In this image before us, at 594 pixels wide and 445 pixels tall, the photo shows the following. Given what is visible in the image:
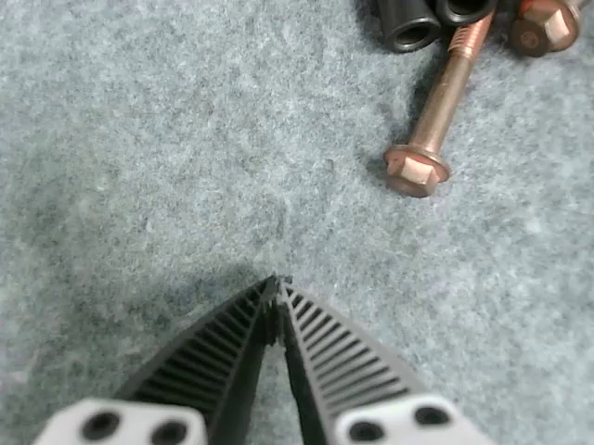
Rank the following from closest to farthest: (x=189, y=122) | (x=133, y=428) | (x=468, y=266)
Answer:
1. (x=133, y=428)
2. (x=468, y=266)
3. (x=189, y=122)

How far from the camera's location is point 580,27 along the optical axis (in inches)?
5.07

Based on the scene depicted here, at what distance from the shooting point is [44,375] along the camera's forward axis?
149 millimetres

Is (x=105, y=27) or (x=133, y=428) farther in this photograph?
(x=105, y=27)

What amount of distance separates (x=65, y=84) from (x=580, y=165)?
0.18m

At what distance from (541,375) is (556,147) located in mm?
68

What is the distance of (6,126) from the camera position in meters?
0.17

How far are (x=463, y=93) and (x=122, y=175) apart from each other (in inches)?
4.80

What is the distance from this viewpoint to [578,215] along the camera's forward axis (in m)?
0.12

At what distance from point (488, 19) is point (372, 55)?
3.8cm

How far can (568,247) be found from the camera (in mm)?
125

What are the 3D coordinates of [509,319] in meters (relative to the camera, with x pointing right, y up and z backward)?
(0.063, -0.029, -0.125)

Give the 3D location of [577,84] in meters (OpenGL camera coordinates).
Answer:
(0.087, 0.043, -0.131)

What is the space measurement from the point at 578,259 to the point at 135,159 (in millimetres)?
150

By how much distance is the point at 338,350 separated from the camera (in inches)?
3.72

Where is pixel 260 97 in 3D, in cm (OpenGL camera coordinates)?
(-1.4, 4.5, -15.0)

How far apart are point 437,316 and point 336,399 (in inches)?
2.37

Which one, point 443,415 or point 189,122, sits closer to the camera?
point 443,415

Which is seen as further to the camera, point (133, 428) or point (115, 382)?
point (115, 382)

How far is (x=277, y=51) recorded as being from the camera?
0.498 feet

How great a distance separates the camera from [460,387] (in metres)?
0.12

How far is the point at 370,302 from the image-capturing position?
0.13 m

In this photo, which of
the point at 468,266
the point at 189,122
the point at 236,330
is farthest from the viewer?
the point at 189,122
